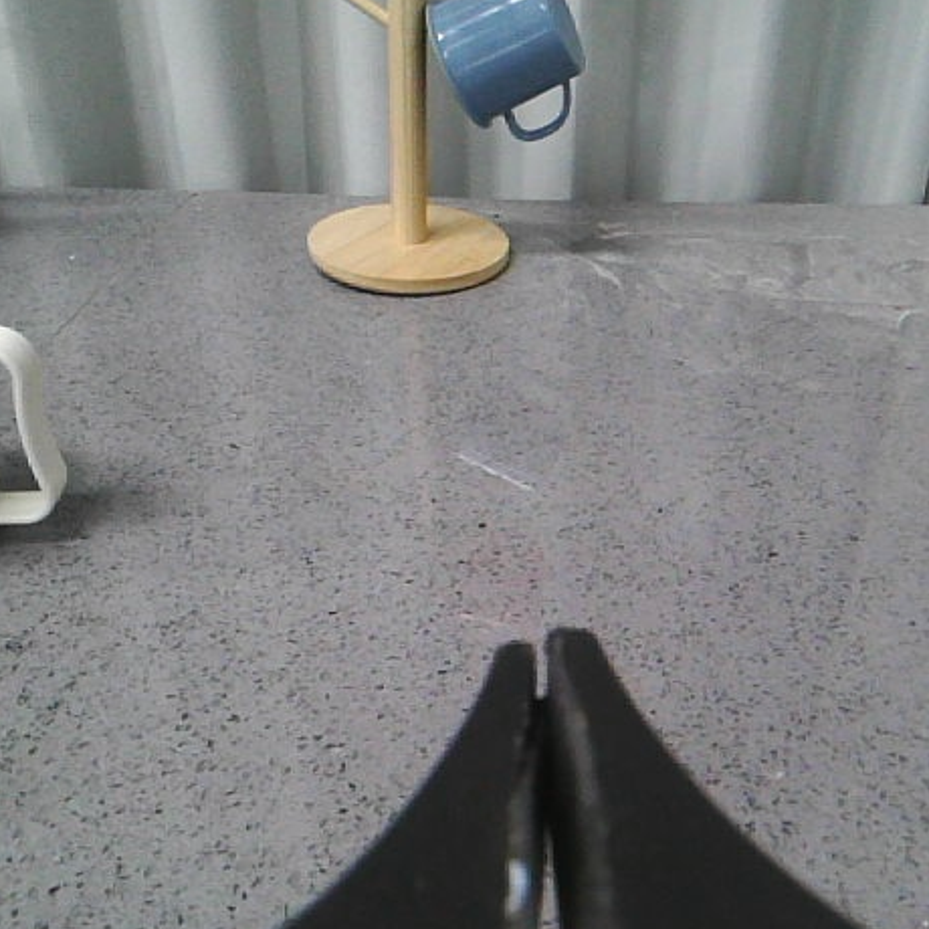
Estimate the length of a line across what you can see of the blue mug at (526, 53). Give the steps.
True size ≈ 7.4 cm
Edges: (453, 85), (576, 32)
Size in pixels = √((576 - 453)² + (85 - 32)²) = 134 px
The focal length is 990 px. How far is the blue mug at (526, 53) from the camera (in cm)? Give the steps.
Distance = focal length · true size / size in pixels = 990 · 7.4 / 134 = 54.7 cm
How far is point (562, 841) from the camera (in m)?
0.092
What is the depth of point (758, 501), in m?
0.413
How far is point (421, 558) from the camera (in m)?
0.376
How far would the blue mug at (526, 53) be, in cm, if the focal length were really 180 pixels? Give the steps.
Distance = focal length · true size / size in pixels = 180 · 7.4 / 134 = 9.9 cm
